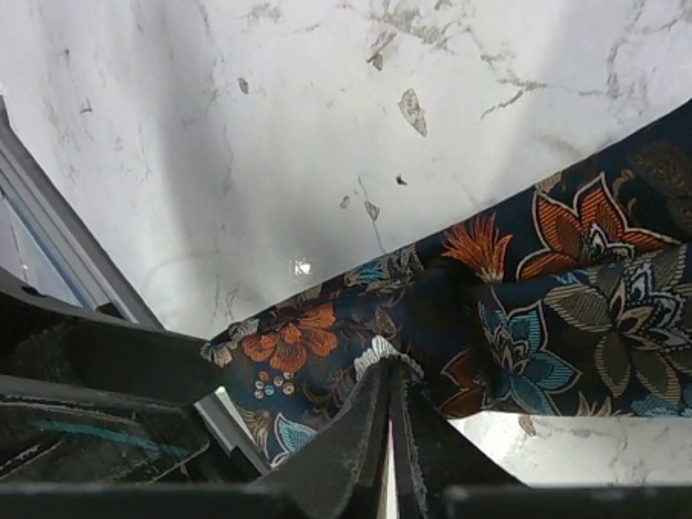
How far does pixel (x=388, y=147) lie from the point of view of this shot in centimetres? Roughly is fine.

around 15 centimetres

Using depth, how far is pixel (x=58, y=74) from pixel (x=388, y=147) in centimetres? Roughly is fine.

around 25 centimetres

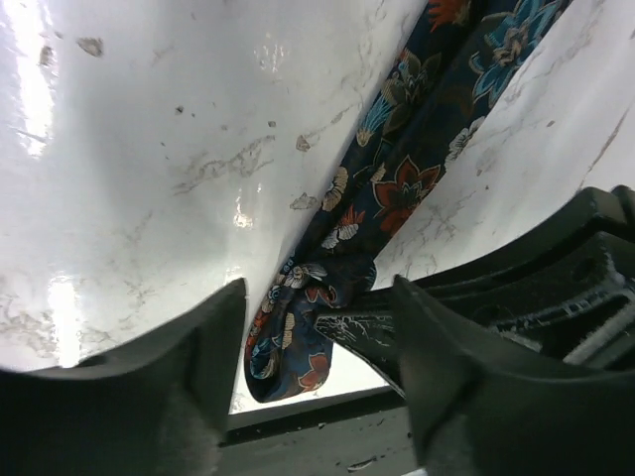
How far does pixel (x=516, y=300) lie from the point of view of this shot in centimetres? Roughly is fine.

around 12 centimetres

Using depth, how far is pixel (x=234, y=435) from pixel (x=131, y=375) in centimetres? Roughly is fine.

around 20 centimetres

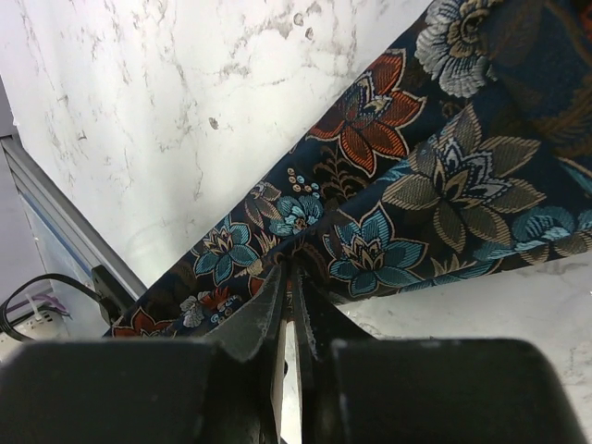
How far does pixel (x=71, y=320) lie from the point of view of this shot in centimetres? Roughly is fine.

around 60 centimetres

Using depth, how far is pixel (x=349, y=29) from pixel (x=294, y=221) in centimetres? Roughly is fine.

around 6 centimetres

